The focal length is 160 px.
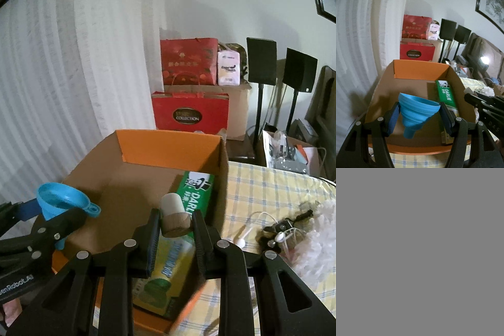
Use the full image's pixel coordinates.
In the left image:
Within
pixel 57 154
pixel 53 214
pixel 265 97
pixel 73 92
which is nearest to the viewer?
pixel 53 214

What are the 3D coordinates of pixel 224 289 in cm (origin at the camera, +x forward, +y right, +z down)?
(4.5, 2.1, 4.8)

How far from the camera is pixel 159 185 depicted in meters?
0.322

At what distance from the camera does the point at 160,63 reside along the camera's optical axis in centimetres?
54.5

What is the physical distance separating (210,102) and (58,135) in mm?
508

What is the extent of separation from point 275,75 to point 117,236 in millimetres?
810

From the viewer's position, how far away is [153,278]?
155mm

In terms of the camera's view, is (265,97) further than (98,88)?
Yes

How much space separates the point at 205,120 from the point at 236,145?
21.4 centimetres

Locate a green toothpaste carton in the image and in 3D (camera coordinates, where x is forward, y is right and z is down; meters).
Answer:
(193, 199), at (0.234, 0.038, 0.047)

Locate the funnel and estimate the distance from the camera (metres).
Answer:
(60, 199), 0.136 metres

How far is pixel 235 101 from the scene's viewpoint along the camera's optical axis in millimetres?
572

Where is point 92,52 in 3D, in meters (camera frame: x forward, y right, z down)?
(0.243, -0.165, -0.248)

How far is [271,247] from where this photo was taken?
182 mm

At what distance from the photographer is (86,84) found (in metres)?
0.287

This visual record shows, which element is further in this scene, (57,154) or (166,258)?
(57,154)

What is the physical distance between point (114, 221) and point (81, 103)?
0.286 metres

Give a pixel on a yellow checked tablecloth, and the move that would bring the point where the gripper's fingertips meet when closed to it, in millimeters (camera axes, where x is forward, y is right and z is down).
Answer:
(270, 186), offset (152, 206, -1)

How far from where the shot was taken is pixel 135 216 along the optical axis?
0.275 m

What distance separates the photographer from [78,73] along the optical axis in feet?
0.877

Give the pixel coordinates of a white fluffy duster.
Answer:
[324, 232]
